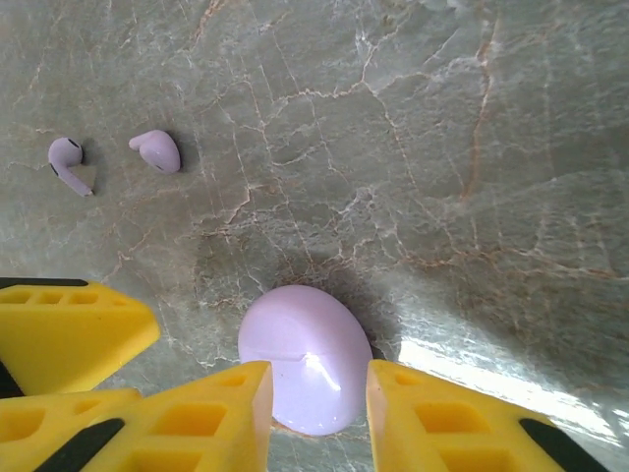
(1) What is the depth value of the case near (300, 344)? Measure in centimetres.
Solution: 11.4
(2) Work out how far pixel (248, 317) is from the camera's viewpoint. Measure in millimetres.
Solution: 129
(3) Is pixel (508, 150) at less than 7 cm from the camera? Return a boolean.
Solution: False
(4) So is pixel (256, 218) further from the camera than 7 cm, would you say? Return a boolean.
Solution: True
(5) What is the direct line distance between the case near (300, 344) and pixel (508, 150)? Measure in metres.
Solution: 0.077
